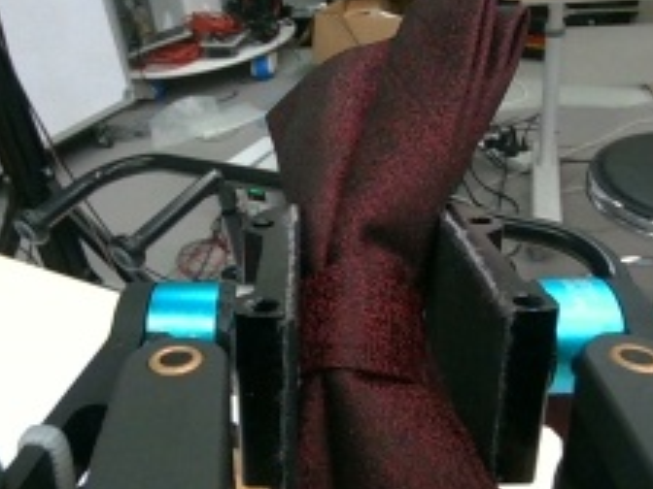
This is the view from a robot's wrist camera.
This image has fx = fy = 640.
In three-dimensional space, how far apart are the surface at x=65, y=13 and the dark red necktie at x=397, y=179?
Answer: 2378 millimetres
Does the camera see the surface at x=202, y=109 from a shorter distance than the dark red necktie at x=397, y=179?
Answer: no
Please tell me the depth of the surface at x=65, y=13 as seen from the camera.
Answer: 2141 millimetres
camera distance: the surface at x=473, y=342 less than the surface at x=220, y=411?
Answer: no
